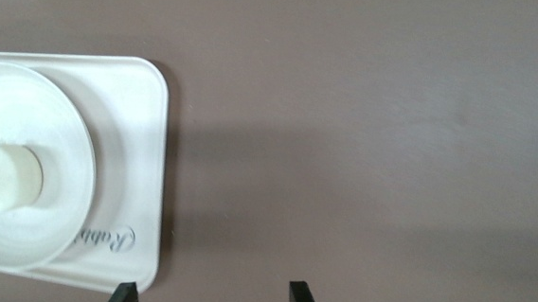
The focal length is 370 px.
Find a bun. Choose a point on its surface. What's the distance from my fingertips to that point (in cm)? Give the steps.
Where the fingertips would meet: pixel (213, 296), depth ~ 16.4 cm
Bun: pixel (9, 179), depth ~ 32.7 cm
Forward = object depth - fingertip depth = 32.7 - 16.4 = 16.3 cm
Right of the fingertips ~ -19.3 cm
Down from the fingertips ~ -4.5 cm
Distance = sqrt(forward**2 + right**2 + down**2) = sqrt(16.3**2 + (-19.3)**2 + (-4.5)**2) = 25.7 cm
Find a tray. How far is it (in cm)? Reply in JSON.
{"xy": [136, 170], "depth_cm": 34.2}
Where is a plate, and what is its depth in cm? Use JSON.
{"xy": [49, 120], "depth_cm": 35.6}
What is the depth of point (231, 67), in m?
0.318
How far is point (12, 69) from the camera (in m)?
0.346
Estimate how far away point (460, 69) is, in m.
0.279
